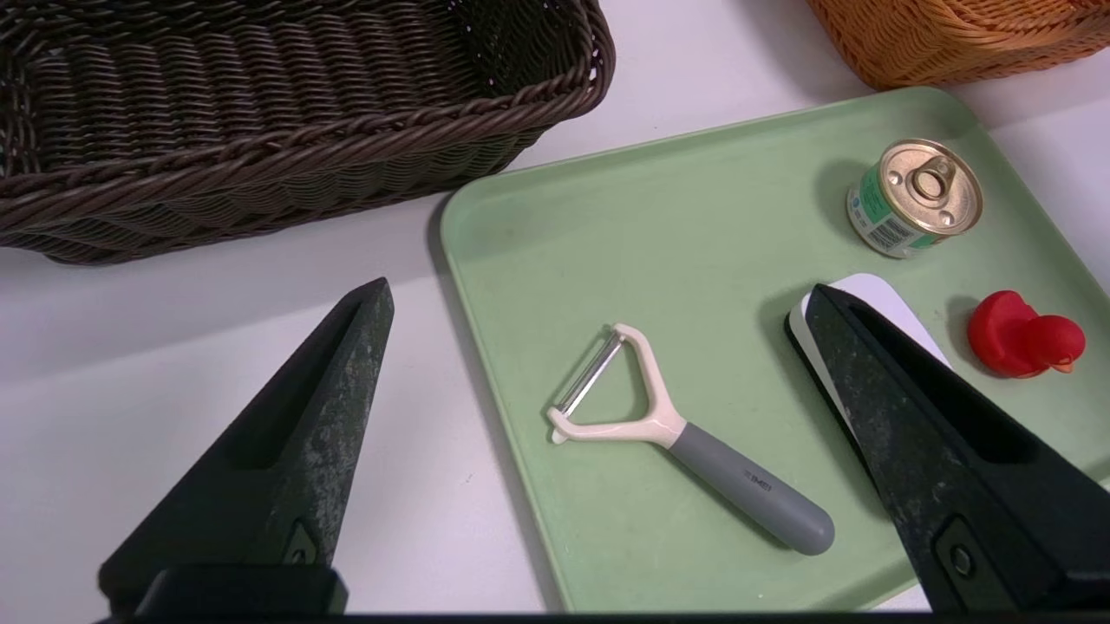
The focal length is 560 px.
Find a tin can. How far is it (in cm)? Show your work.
Position in the image: (915, 198)
Edges: (870, 246), (959, 158)
Span in pixels = √((959 − 870)² + (246 − 158)²) = 125 px
True span ≈ 7.5 cm
Distance from the camera = focal length × true span ÷ span in pixels = 560 × 7.5 ÷ 125 = 33.6 cm
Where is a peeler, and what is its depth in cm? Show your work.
Position in the image: (787, 514)
Edges: (581, 375), (815, 554)
Span in pixels = √((815 − 581)² + (554 − 375)²) = 295 px
True span ≈ 13.6 cm
Distance from the camera = focal length × true span ÷ span in pixels = 560 × 13.6 ÷ 295 = 25.8 cm
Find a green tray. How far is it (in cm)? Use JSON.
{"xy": [672, 237], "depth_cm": 32.7}
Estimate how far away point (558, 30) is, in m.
0.26
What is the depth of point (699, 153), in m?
0.35
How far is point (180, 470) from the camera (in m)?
0.24
